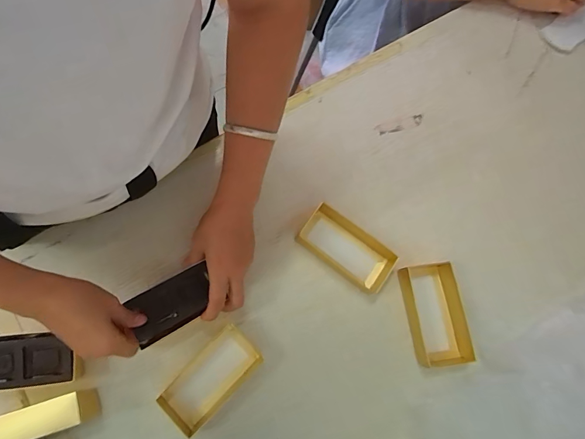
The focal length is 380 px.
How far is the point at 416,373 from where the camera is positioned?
0.475m

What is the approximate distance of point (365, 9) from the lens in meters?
0.788

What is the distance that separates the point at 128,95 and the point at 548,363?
0.500m

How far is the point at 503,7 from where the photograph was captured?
0.640 m

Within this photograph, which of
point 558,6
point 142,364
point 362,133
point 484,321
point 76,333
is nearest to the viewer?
point 76,333

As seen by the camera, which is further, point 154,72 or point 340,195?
point 340,195

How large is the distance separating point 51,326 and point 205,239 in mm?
170

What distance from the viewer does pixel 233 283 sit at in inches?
16.16

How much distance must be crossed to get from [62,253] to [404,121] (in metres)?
0.496

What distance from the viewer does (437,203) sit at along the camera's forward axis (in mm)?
553

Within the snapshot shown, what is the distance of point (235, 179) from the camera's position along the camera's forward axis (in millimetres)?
387

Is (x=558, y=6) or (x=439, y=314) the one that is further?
(x=558, y=6)

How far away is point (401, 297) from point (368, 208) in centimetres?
12.2

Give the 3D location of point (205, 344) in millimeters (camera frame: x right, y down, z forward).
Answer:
(-105, 148, 441)

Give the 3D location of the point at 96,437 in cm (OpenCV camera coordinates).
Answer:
(-22.0, 24.5, 40.3)

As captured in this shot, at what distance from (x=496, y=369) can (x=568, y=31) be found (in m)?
0.559

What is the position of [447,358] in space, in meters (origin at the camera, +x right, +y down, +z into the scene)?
(0.183, 0.168, 0.495)

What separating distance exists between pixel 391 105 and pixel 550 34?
0.309 m

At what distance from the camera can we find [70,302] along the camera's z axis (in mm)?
320

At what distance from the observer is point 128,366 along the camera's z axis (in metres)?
0.425

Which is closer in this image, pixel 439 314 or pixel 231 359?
pixel 231 359

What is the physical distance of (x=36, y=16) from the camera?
0.587 feet

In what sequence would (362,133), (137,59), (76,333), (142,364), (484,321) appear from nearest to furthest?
(137,59)
(76,333)
(142,364)
(484,321)
(362,133)
